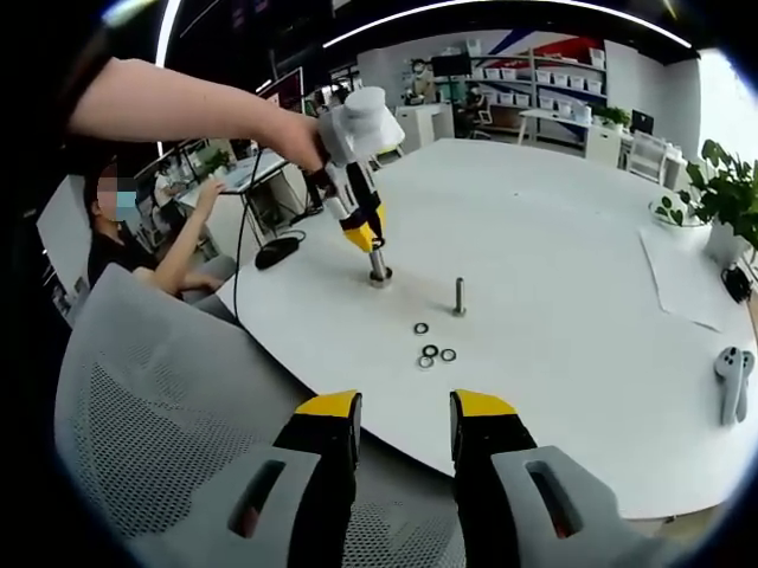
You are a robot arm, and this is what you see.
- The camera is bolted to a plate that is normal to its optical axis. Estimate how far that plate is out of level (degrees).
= 48
